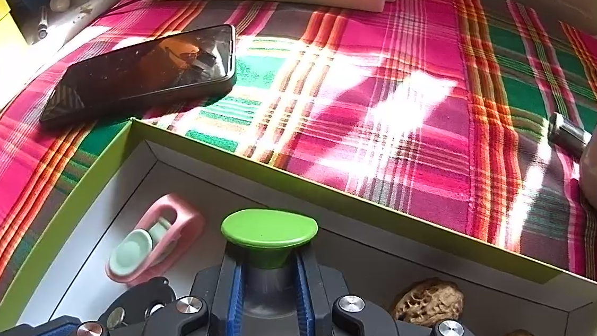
> Please report the distance between the lens and the dark phone. Give it in cm. Number only.
21.4
> I'd like to know the width of the green-topped knob. Give it in cm. Number only.
2.6
> Please determine how far apart the dark phone at <186, 66> and the green-topped knob at <268, 233> are. Give it in cm. Number only.
15.2
> Report the depth value at the green-topped knob. Give it in cm. Number only.
10.3
